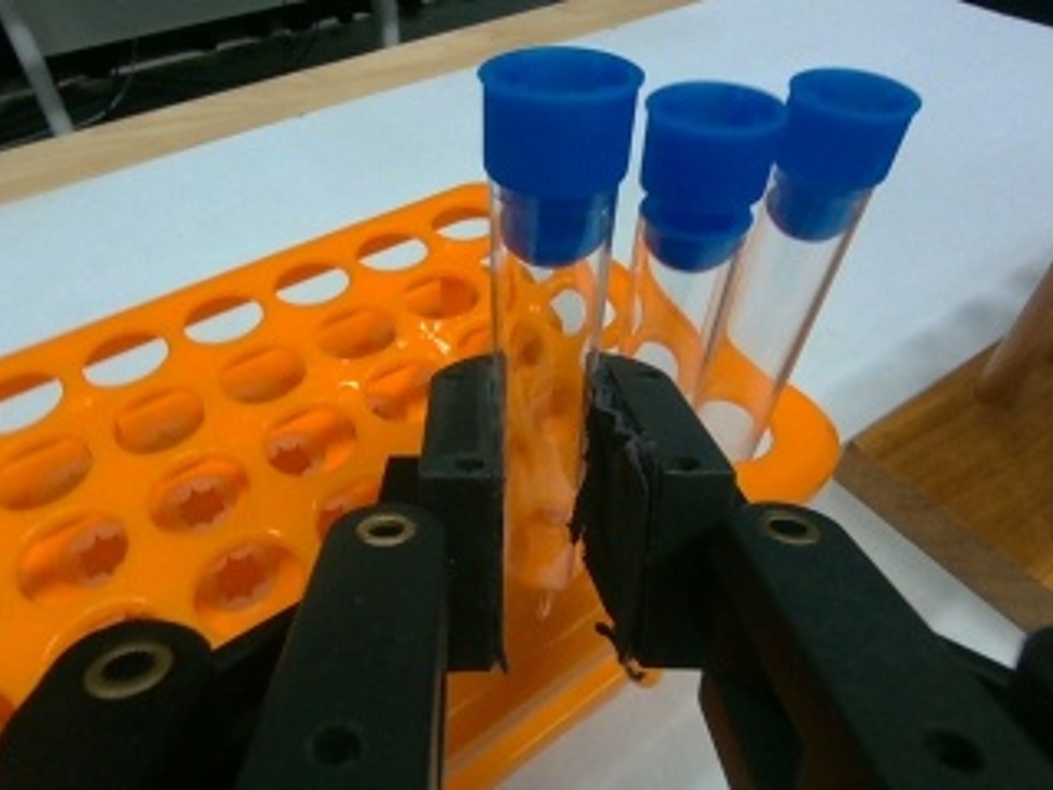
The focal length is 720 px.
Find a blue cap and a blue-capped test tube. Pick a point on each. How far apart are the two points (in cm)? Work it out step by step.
Blue cap: pixel (715, 123), depth ≈ 8.5 cm
Blue-capped test tube: pixel (853, 106), depth ≈ 9.1 cm
Gap across the image ≈ 2.0 cm
Depth gap = 9.1 − 8.5 = 0.6 cm
Straight-line distance = √(gap across the image² + depth gap²) = √(2.0² + 0.6²) = 2.1 cm
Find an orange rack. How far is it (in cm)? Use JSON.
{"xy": [116, 478], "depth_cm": 13.3}
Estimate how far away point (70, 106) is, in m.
1.707
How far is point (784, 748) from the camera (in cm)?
6.3
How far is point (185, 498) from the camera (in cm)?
13.4
